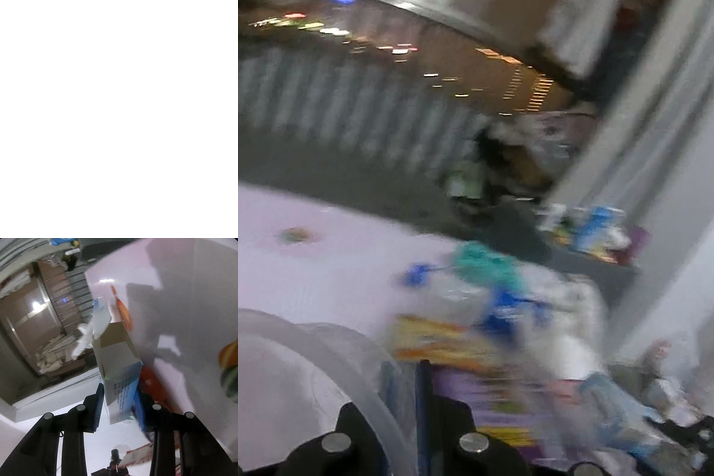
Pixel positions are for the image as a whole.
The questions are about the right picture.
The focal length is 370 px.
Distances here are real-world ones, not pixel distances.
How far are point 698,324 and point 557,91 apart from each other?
1.72 m

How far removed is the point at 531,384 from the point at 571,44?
188.9 centimetres

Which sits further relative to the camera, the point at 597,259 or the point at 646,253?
the point at 646,253

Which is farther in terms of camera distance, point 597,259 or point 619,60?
point 619,60

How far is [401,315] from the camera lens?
424 mm

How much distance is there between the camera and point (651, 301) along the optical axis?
57.85 inches

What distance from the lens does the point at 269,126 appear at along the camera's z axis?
2059 millimetres

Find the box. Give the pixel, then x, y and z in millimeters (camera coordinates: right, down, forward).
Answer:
(615, 404), at (147, 160, 325)

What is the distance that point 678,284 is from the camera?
4.673ft

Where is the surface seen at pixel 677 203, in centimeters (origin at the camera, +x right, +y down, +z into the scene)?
(91.1, -17.4, 147.2)

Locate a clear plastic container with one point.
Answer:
(285,398)

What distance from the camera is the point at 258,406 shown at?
113 millimetres

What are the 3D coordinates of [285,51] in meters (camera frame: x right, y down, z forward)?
(-1.107, -1.212, 1.862)

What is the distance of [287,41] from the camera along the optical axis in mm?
1828

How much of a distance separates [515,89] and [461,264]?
2103 millimetres

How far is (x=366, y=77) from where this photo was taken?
210.6cm

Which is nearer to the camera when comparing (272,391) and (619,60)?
(272,391)

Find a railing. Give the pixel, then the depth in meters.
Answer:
[345,98], 2.133 meters

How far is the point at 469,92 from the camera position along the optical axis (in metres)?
2.31

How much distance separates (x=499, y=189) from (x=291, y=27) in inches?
63.28
